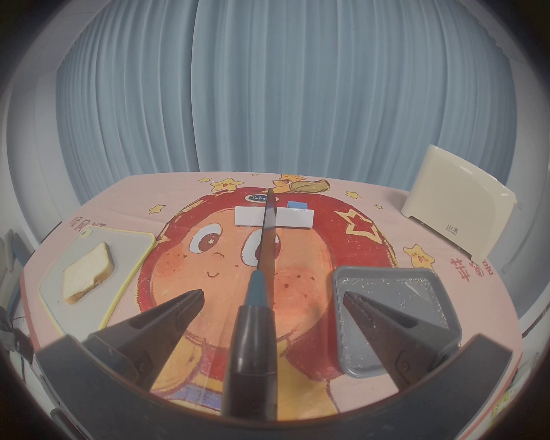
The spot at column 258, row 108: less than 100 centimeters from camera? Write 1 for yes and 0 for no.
1
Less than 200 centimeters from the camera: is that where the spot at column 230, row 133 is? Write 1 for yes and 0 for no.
1
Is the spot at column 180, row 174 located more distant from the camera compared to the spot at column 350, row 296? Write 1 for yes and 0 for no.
1
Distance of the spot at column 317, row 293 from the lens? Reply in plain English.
Roughly 13.6 centimeters from the viewpoint.
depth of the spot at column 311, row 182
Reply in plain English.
That's 37.2 centimeters.
